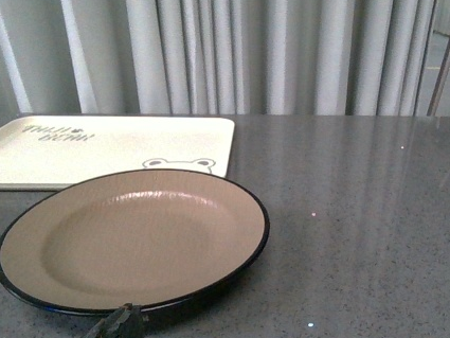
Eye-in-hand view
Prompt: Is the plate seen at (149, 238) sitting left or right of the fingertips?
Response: left

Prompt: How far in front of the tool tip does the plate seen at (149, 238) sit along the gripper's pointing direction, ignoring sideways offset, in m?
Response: 0.267 m

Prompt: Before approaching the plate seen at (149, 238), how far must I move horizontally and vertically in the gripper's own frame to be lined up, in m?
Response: left: 0.126 m / down: 0.147 m

